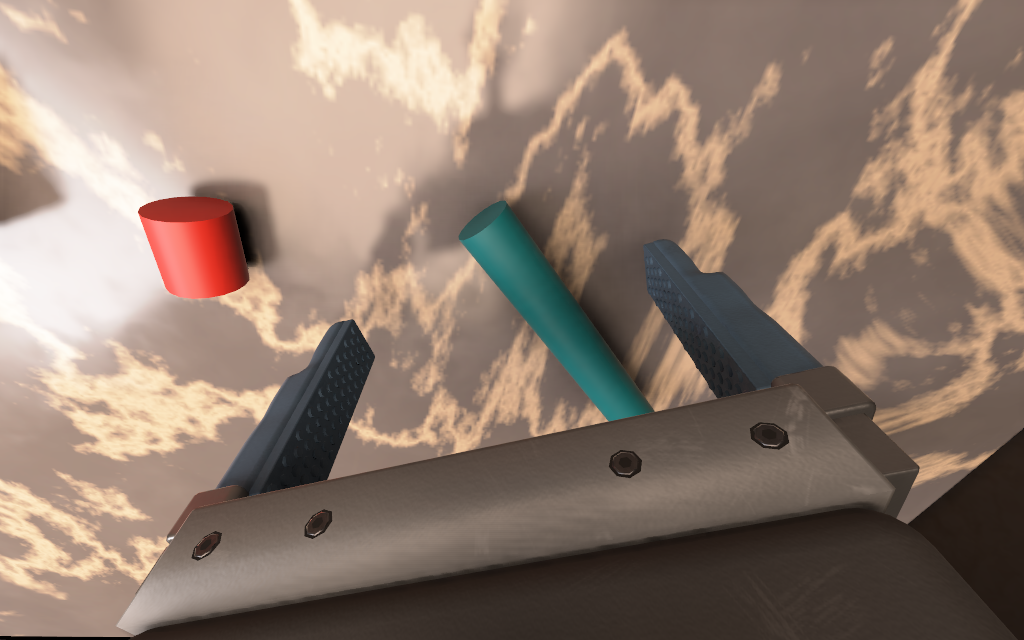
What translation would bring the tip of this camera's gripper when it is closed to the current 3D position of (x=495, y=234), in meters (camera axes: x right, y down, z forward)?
(-0.001, -0.023, -0.016)

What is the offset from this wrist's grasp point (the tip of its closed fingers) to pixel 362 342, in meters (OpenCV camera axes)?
(-0.054, 0.015, 0.003)

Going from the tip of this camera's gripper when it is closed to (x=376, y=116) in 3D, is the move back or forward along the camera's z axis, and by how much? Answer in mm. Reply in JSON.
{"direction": "back", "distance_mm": 18}

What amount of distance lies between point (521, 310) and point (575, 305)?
22 mm

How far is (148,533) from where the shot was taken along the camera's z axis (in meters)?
0.265

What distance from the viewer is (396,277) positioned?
169 millimetres

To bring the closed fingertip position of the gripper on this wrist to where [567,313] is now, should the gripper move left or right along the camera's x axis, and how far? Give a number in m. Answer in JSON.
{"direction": "right", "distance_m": 0.027}

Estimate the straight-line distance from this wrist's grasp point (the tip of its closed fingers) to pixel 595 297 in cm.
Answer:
4.9

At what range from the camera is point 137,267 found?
0.532 ft

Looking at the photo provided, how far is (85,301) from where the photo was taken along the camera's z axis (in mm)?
170

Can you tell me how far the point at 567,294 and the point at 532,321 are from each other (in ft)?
0.058

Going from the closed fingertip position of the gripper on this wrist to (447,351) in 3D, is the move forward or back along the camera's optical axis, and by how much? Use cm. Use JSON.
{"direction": "forward", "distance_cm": 3.8}

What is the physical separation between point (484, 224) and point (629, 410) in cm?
11.1

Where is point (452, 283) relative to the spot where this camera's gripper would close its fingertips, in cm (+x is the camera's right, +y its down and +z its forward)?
(-2.1, -1.0, 1.8)

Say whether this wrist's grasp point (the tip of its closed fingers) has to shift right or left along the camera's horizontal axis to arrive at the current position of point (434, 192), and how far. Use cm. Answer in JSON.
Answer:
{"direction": "left", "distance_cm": 2.4}

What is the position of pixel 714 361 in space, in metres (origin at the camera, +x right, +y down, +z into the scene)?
(0.050, 0.010, 0.100)

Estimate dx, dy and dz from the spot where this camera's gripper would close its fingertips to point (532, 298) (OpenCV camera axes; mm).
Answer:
(13, -2, -2)

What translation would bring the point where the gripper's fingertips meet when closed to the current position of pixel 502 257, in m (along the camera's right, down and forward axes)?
(0.002, -0.016, -0.012)

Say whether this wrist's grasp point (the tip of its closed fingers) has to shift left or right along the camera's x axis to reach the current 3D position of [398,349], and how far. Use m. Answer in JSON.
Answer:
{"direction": "left", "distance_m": 0.049}

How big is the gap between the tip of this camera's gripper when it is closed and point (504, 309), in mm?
26
